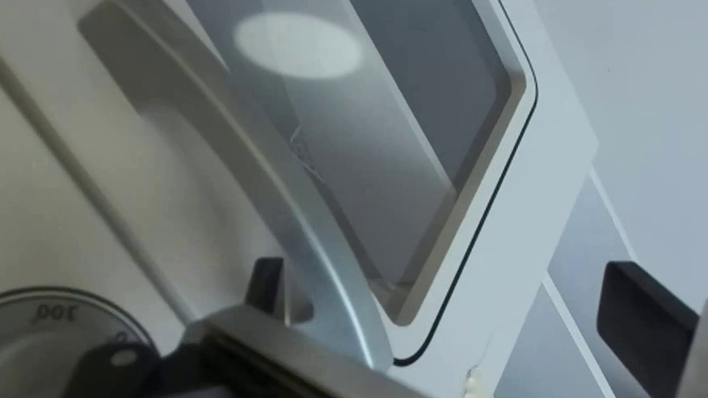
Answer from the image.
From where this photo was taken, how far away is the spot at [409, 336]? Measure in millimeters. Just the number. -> 212
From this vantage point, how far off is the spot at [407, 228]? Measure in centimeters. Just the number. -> 24.7
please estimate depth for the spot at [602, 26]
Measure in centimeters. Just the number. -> 39.8
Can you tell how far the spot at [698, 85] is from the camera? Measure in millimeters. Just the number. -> 390
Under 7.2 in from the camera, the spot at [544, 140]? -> no
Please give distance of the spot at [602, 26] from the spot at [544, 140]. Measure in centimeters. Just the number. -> 11.9
